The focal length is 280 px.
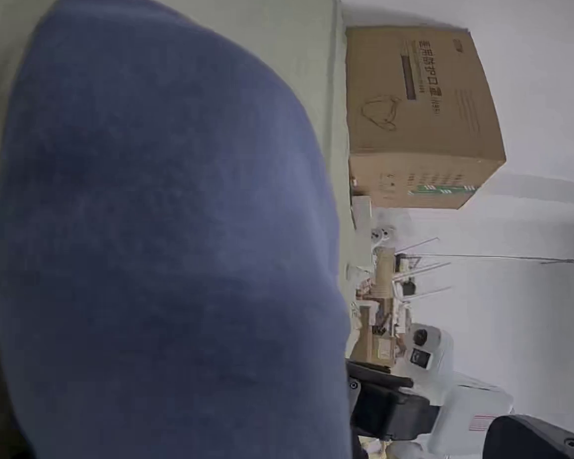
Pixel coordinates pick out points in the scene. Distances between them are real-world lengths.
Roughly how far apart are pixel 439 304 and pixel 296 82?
126.47 inches

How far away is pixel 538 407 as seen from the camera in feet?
6.614

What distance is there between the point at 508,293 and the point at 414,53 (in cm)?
305.2

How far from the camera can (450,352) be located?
0.189 m

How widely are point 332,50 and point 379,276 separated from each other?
1571 mm

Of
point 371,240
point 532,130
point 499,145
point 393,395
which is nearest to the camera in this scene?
point 393,395

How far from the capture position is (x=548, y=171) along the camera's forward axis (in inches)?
62.43

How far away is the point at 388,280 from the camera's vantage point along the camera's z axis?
5.917ft

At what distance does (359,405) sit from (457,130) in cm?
85.4

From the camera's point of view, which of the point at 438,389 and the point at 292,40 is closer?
the point at 438,389

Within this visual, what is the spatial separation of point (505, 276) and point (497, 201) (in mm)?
988

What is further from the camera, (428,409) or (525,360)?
(525,360)

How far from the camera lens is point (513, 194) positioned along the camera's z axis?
6.494 feet

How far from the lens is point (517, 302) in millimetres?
2492

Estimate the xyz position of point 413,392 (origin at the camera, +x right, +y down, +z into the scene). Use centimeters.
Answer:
(10.2, 13.1, 18.6)

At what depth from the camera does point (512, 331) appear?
242.0 centimetres

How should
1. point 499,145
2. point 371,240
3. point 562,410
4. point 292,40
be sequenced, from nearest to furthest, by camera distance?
point 292,40, point 499,145, point 371,240, point 562,410

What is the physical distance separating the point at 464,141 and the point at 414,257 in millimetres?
2492

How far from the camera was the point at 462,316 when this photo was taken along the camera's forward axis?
266.7 centimetres

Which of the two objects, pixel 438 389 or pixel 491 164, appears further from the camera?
pixel 491 164

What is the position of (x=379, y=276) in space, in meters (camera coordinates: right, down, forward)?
(0.613, 0.300, 1.785)

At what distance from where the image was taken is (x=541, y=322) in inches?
91.27

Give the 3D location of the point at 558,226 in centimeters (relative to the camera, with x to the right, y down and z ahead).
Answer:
(333.3, -24.8, 243.0)
